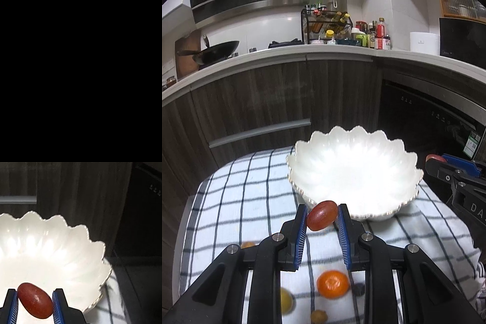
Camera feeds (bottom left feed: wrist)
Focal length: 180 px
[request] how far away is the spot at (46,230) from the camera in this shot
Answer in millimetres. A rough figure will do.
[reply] about 389 mm
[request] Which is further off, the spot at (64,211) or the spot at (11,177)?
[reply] the spot at (64,211)
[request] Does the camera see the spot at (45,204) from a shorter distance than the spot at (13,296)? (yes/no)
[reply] no
